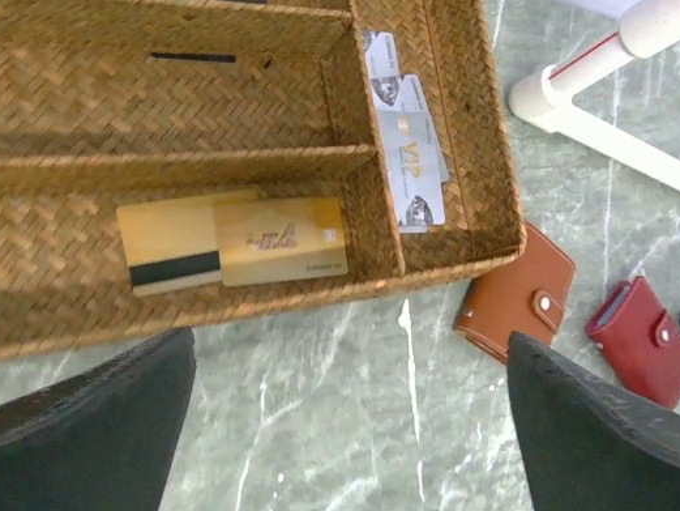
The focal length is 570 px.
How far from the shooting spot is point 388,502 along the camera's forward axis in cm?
37.5

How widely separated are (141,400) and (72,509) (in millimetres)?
28

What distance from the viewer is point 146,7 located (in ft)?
1.02

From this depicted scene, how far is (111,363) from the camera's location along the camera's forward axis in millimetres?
117

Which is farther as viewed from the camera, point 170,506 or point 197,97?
point 197,97

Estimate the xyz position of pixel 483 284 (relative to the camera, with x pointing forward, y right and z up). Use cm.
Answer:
(41.7, 10.8, -2.2)

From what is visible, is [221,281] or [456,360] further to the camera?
[456,360]

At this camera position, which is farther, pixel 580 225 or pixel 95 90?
pixel 580 225

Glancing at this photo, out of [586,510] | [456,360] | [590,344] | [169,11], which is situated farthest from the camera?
[590,344]

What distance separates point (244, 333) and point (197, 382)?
4.0 centimetres

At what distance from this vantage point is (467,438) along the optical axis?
408 mm

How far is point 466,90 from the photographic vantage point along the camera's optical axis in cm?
41.7

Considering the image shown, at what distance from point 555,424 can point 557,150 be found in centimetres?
43.0

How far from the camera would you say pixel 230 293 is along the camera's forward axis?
0.35 m

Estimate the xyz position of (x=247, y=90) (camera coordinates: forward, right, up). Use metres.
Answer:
(0.380, -0.061, 0.108)

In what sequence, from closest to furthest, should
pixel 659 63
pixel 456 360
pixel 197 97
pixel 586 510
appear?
pixel 586 510 < pixel 197 97 < pixel 456 360 < pixel 659 63

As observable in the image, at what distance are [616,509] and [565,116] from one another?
42.9 centimetres

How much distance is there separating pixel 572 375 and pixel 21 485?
93 millimetres

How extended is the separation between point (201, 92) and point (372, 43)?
0.14 m

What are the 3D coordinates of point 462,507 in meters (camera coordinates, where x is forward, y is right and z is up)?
(0.396, 0.089, -0.183)

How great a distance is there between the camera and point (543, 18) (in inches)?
19.95

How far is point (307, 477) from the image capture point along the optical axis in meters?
0.36

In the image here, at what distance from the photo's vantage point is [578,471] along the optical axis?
94 millimetres
